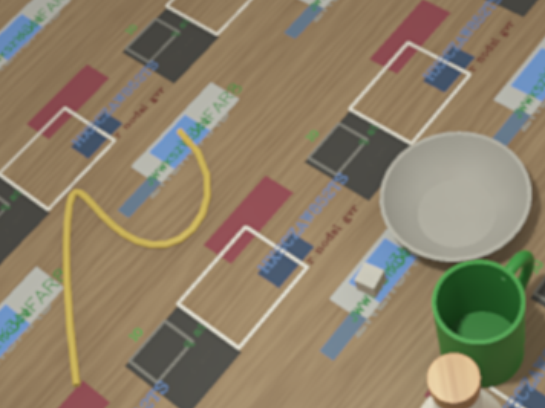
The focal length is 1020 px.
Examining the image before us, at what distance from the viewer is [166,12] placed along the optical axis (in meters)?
1.09

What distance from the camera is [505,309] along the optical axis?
2.671 ft

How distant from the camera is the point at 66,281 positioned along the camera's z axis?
0.94m

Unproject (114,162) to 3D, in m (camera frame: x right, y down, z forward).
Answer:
(-0.154, -0.040, 1.004)

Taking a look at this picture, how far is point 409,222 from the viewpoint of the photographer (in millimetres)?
890

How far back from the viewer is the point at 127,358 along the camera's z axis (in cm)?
89.2

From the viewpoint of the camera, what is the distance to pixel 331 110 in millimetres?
981

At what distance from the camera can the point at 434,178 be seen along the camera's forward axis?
0.91 meters

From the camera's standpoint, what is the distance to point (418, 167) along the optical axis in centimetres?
90.6

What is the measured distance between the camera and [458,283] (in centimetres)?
78.7
